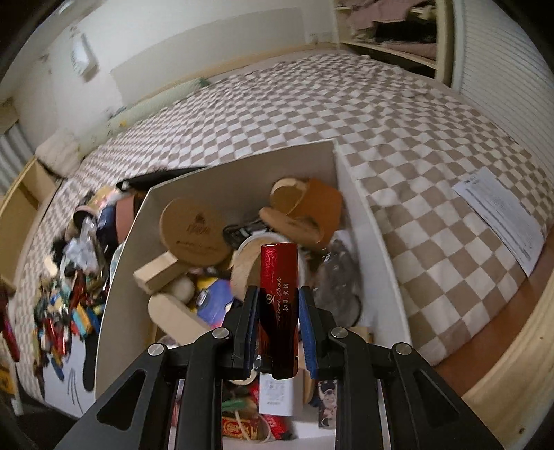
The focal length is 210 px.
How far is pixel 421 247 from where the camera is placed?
237 millimetres

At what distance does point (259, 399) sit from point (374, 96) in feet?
2.487

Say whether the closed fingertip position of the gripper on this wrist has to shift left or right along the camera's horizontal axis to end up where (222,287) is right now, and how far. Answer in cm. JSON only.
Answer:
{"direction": "left", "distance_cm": 6.2}

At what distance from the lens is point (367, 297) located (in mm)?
200

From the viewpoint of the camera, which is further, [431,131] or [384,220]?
[431,131]

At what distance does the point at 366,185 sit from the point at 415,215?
95 millimetres

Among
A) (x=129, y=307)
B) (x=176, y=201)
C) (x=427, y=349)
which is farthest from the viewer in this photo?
(x=176, y=201)

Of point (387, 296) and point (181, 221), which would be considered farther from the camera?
point (181, 221)

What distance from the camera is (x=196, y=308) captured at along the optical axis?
21.7cm

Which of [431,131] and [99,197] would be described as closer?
[431,131]

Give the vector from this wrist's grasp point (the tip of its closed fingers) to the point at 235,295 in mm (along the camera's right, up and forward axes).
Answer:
(-42, -17, 64)

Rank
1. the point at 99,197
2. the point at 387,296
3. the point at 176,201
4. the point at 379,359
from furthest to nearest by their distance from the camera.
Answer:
1. the point at 99,197
2. the point at 176,201
3. the point at 387,296
4. the point at 379,359

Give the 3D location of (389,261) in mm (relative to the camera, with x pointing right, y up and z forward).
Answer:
(72, -15, 128)

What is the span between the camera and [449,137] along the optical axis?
1.135 feet

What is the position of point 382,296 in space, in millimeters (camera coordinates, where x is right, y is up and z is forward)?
(78, -43, 144)

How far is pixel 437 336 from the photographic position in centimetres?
17.2

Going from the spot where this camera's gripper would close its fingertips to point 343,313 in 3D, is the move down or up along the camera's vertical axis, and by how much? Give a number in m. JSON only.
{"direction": "down", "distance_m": 0.032}

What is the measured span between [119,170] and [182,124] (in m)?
0.293

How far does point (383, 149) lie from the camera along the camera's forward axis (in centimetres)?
36.4

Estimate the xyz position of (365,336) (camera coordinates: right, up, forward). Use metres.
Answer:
(0.080, -0.089, 0.171)

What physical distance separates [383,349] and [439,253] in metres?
0.227

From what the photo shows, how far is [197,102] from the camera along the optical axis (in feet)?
2.554

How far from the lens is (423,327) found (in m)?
0.183

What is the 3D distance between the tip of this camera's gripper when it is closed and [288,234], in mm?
91

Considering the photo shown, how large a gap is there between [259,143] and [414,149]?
0.343m

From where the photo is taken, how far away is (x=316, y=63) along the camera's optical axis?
78.1cm

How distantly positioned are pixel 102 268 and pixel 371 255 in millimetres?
455
